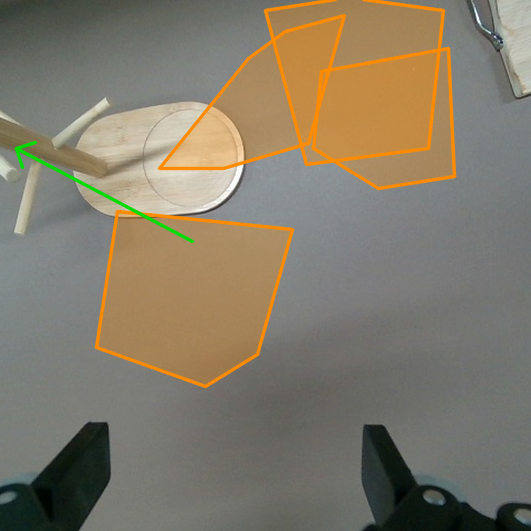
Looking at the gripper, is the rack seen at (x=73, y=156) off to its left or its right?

Left.

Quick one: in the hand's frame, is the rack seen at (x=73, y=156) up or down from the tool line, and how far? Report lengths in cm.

Up by 15.7cm.

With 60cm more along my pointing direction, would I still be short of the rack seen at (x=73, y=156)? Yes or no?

No.

